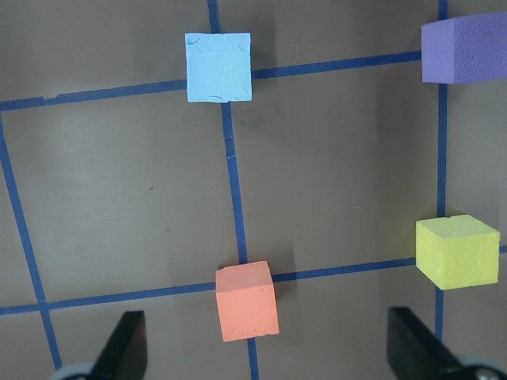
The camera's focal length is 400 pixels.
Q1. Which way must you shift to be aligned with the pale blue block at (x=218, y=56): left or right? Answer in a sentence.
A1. In the photo, the pale blue block at (x=218, y=56) is found to the left of the gripper.

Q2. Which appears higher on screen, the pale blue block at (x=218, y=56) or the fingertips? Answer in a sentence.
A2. The pale blue block at (x=218, y=56) is higher in the camera image.

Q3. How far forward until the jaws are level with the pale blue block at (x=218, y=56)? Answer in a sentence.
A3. The remaining forward travel before the fingers are even with the pale blue block at (x=218, y=56) is 8.5 in.

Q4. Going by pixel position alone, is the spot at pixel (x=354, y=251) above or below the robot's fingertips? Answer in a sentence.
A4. In the picture, the spot at pixel (x=354, y=251) is above the robot's fingertips.

